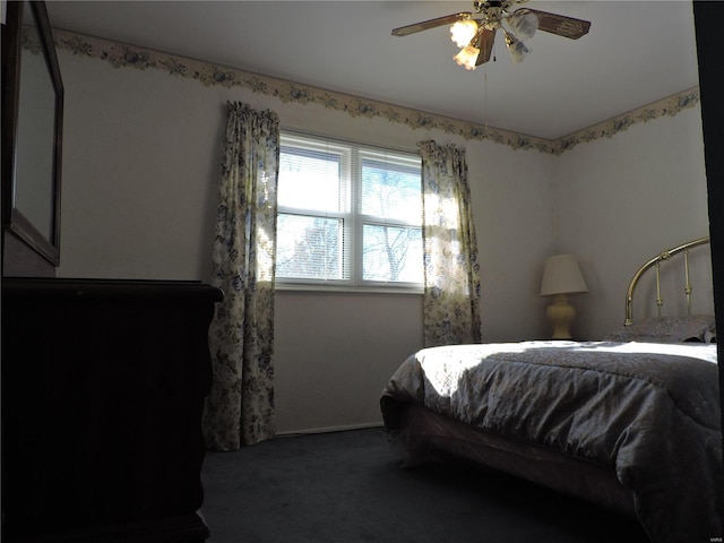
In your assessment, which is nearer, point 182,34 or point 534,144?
point 182,34

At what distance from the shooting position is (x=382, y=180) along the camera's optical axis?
166 inches

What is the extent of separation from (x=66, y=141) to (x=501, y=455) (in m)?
2.93

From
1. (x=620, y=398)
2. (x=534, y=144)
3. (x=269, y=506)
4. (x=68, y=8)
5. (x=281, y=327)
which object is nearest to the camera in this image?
(x=620, y=398)

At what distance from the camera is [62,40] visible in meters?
3.17

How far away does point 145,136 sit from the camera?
3361 millimetres

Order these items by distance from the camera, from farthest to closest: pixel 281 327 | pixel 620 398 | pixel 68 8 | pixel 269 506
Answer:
1. pixel 281 327
2. pixel 68 8
3. pixel 269 506
4. pixel 620 398

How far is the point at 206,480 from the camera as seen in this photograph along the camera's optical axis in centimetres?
263

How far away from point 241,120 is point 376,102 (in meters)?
1.14

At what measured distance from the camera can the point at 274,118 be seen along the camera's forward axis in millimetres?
3719

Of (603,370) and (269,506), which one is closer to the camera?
(603,370)

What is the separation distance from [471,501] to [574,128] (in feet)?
12.0

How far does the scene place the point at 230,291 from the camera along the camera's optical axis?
133 inches

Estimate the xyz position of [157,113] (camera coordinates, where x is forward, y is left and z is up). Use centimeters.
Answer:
(341, 131, 101)

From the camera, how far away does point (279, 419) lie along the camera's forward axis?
361 centimetres

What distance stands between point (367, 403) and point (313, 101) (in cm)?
227

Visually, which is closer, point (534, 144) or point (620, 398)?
point (620, 398)

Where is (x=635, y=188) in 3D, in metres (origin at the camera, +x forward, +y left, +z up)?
(4.31, -2.21, 0.67)

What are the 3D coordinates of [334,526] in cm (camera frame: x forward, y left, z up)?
(202, 10, -97)

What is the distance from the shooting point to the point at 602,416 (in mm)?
1775

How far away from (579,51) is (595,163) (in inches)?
59.2

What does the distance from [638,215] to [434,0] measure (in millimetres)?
2524

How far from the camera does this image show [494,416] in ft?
7.11
